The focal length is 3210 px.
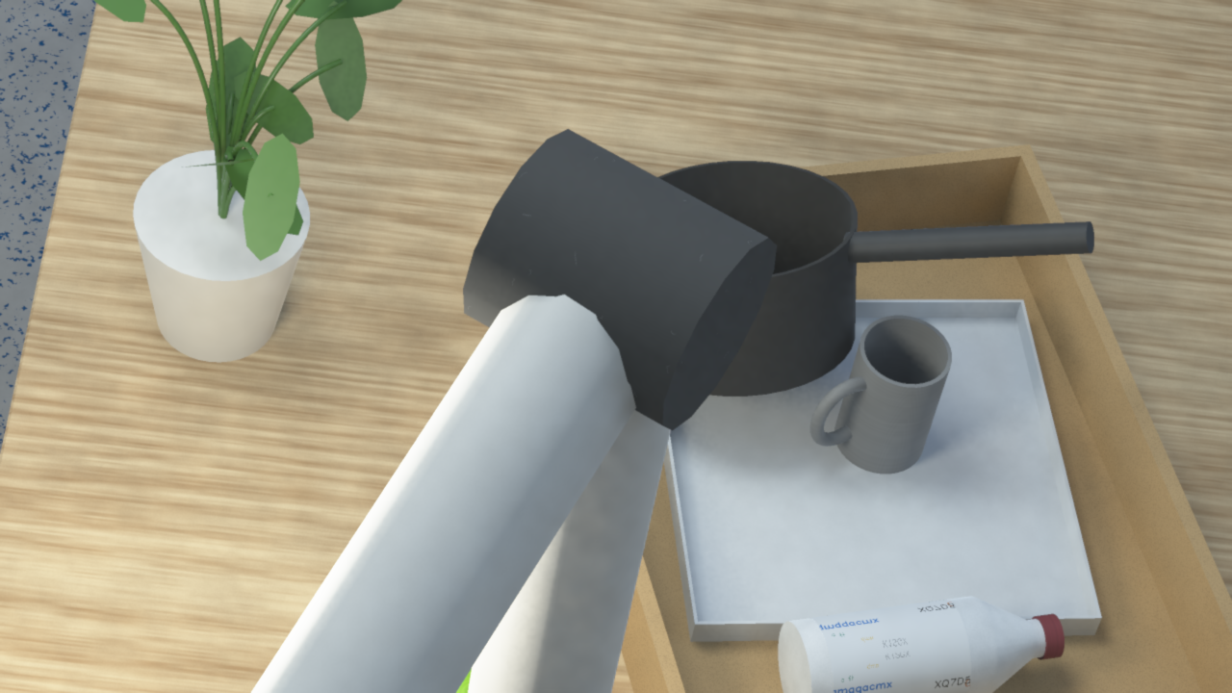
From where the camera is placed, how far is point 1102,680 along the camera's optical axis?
2199 millimetres

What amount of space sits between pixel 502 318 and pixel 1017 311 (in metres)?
0.972

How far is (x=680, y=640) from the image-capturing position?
217.5cm

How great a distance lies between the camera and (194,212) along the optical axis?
222.2cm

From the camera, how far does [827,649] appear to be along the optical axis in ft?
6.899

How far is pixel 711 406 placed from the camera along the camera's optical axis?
7.566 feet

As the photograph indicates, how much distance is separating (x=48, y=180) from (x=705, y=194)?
3.761ft

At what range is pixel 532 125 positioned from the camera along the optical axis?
2470mm

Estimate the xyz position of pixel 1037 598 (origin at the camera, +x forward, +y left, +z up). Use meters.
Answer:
(2.234, -0.293, -0.175)

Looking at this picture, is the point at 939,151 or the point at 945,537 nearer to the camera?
the point at 945,537

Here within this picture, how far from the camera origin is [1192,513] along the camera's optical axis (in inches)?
87.06

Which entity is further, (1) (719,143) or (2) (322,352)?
(1) (719,143)

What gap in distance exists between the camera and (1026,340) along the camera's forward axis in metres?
2.373

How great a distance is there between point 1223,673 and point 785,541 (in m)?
0.312

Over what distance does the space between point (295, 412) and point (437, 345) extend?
0.121m

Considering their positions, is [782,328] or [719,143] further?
[719,143]

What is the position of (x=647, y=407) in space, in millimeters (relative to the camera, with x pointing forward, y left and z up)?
(1486, -14, -28)
